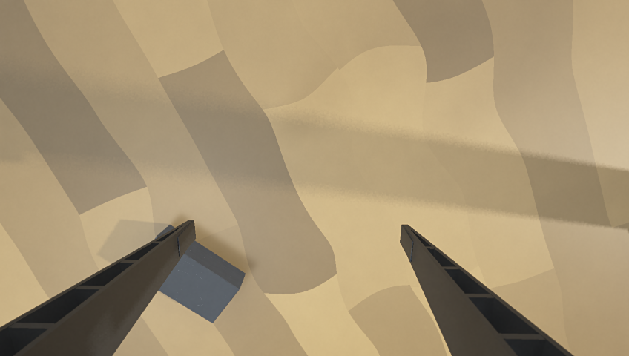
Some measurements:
* **sensor-to-block seen at <202, 281> distance:** 25.0 cm.
* **line length point <418, 7> to the block seen at <202, 281>:** 26.5 cm.
* **est. distance point <165, 251> to point <588, 329>:** 37.7 cm.
